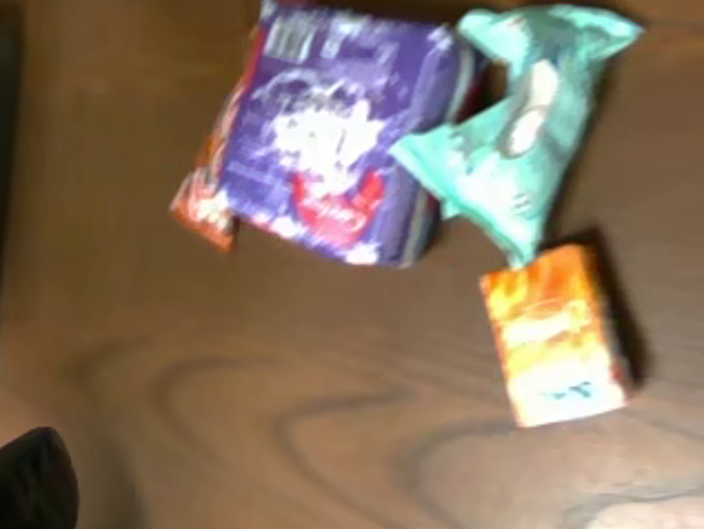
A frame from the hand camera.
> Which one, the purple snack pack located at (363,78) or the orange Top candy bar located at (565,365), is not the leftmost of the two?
the orange Top candy bar
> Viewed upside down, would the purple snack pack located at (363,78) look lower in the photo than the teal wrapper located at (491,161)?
yes
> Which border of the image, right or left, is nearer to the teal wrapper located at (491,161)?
right
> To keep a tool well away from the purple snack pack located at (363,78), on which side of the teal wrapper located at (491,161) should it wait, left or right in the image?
right
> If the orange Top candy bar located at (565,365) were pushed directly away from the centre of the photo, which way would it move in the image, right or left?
right
